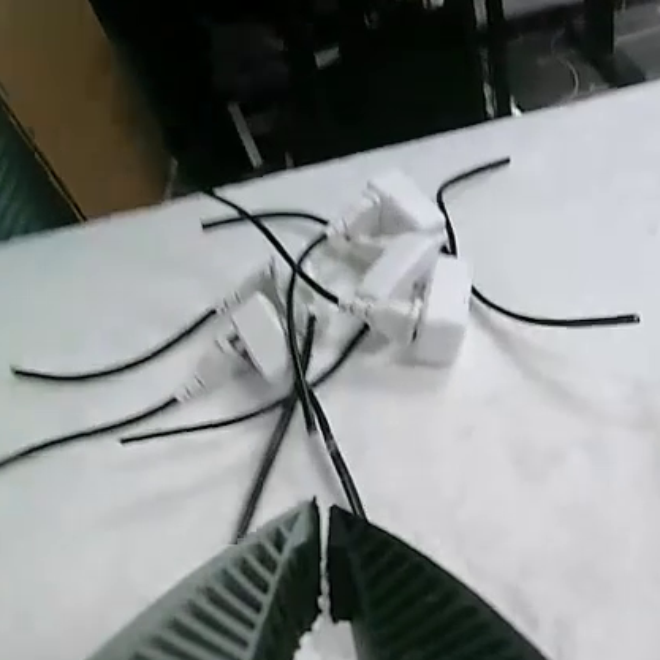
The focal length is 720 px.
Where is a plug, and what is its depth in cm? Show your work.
Pixel: (439, 336)
Edge pixels: (423, 306), (468, 317)
Span in pixels = sqrt((468 - 423)**2 + (317 - 306)**2) = 46 px
Actual span ~ 2.1 cm
Distance = focal length * actual span / span in pixels = 720 * 2.1 / 46 = 32.9 cm
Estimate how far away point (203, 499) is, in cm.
29.6
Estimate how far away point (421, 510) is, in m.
0.271
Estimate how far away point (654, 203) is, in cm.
34.9
